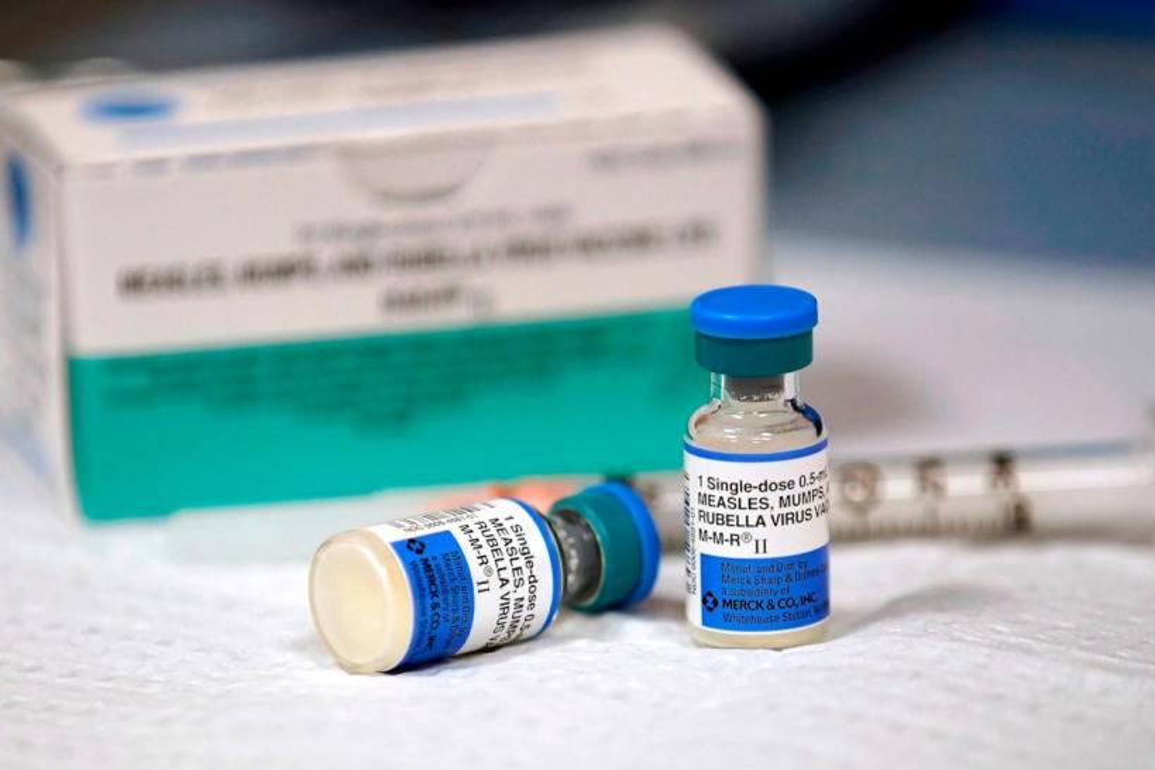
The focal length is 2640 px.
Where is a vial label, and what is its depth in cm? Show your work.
Pixel: (756, 539)
Edges: (756, 632), (758, 454)
Size in pixels = sqrt((758 - 756)^2 + (632 - 454)^2) = 178 px
Actual size: about 1.9 cm
Distance = focal length * actual size / size in pixels = 2640 * 1.9 / 178 = 28.2 cm
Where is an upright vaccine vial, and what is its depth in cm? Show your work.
Pixel: (755, 474)
Edges: (755, 285), (758, 646)
Size in pixels = sqrt((758 - 755)^2 + (646 - 285)^2) = 361 px
Actual size: about 3.9 cm
Distance = focal length * actual size / size in pixels = 2640 * 3.9 / 361 = 28.5 cm
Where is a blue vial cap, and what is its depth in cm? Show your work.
Pixel: (618, 543)
Edges: (605, 483), (632, 605)
Size in pixels = sqrt((632 - 605)^2 + (605 - 483)^2) = 125 px
Actual size: about 1.4 cm
Distance = focal length * actual size / size in pixels = 2640 * 1.4 / 125 = 29.6 cm
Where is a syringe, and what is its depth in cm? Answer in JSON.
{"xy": [1064, 488], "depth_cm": 32.5}
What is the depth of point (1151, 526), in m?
0.327
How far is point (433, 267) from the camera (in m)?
0.340
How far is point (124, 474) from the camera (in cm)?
33.8
